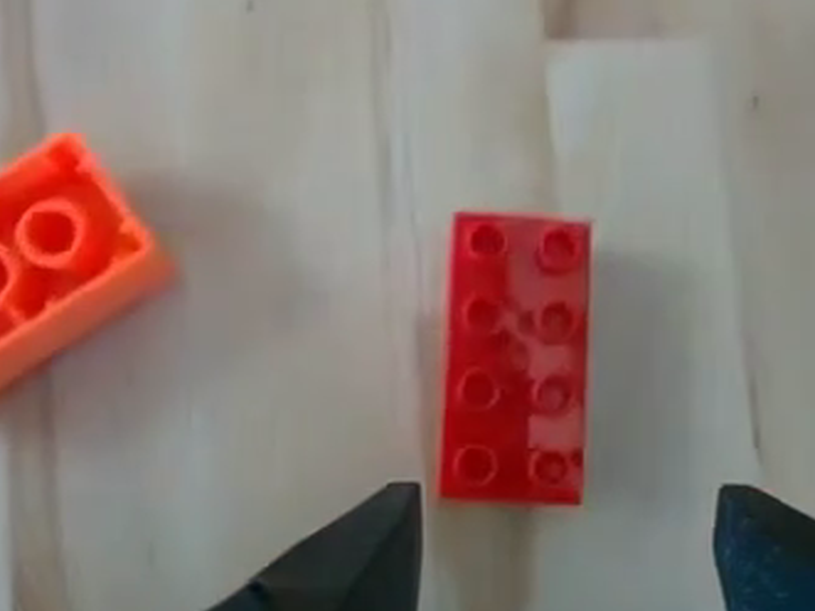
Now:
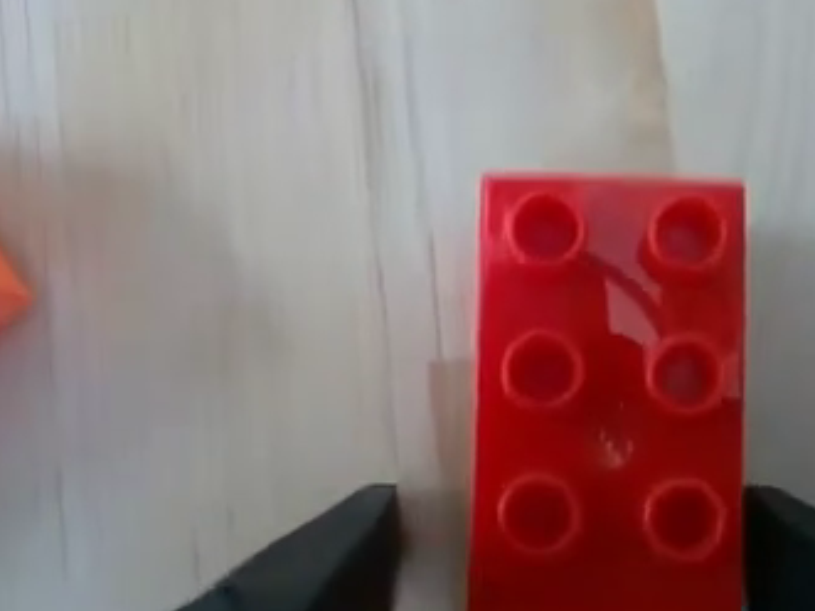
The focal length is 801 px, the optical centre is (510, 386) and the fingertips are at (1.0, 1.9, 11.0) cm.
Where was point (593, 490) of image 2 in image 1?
[506, 379]
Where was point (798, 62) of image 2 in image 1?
[630, 155]
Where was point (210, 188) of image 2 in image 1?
[285, 205]
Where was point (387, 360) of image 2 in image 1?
[389, 311]
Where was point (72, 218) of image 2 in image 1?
[199, 220]
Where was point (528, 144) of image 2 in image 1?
[474, 192]
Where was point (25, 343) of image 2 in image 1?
[172, 295]
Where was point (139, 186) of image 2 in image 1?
[243, 203]
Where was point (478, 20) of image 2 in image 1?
[447, 119]
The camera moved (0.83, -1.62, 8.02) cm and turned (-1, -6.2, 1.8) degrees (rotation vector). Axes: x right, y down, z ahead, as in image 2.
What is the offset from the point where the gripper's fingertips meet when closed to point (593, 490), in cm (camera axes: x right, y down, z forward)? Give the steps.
Same point in image 1: (506, 379)
Lens distortion: small
With the camera's turn undone = (506, 379) rotated by (1, 6.2, -1.8) degrees = (593, 364)
Parallax in y = 364 - 490 = -126 px
Pixels from centre = 364 - 386 = -22 px
Depth = (focal length * move down - pixels from centre * move ahead) / parallax = (801 * (-1.62) - (-22) * 8.02) / (-126) = (-1297.62 - (-176.44)) / (-126) = -1121.18 / (-126) = 8.9 cm
Right of the camera = (x - centre x) * depth / focal length = (593 - 510) * 8.9 / 801 = 0.9 cm
Down from the camera = (y - centre y) * depth / focal length = (490 - 386) * 8.9 / 801 = 1.2 cm
From the fingertips = (right, down, depth) - fingertips = (0.9, 1.2, 8.9) - (1.0, 1.9, 11.0) = (-0.1, -0.7, -2.1) cm
Between the fingers? maybe
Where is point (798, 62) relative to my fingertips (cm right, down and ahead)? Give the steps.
Same point in image 1: (630, 155)
Lens distortion: small
With the camera's turn undone = (630, 155) rotated by (1, 6.2, -1.8) degrees = (713, 129)
Parallax in x = 713 - 798 = -85 px
Pixels from centre = 713 - 510 = 203 px
Depth = (focal length * move right - pixels from centre * move ahead) / parallax = (801 * 0.83 - 203 * 8.02) / (-85) = (664.83 - 1628.06) / (-85) = -963.23 / (-85) = 11.3 cm
Right of the camera = (x - centre x) * depth / focal length = (798 - 510) * 11.3 / 801 = 4.1 cm
Down from the camera = (y - centre y) * depth / focal length = (62 - 386) * 11.3 / 801 = -4.6 cm
From the fingertips = (right, down, depth) - fingertips = (4.1, -4.6, 11.3) - (1.0, 1.9, 11.0) = (3.1, -6.5, 0.3) cm
Between the fingers? no
